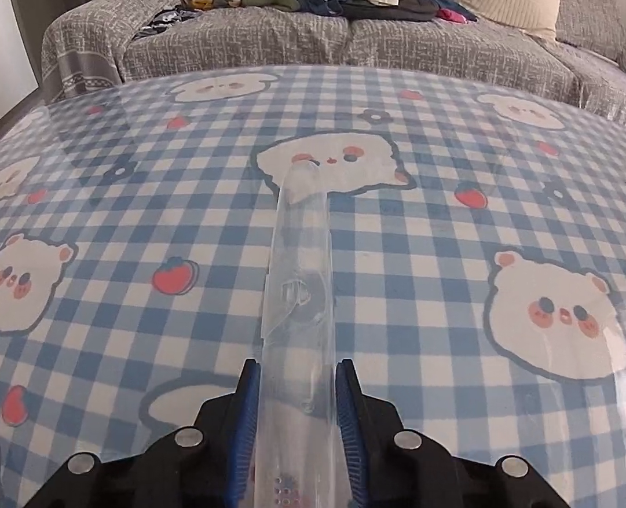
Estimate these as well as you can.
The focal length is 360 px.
Checking the point at column 190, row 134 against the point at column 110, row 9, the one with less depth is the point at column 190, row 134.
The camera sees the point at column 42, row 467 at a depth of 106 millimeters.
As far as I can tell, the point at column 223, row 489 is 57 millimeters from the camera.
Taking depth into account, the point at column 223, row 489 and the point at column 110, row 9 are 1170 millimeters apart.
The point at column 373, row 250 lies at roughly 189 millimeters from the camera.
The camera is separated from the point at column 266, row 182 by 230 millimeters.
Relative to the camera, the point at column 37, row 183 sits at a depth of 254 millimeters.
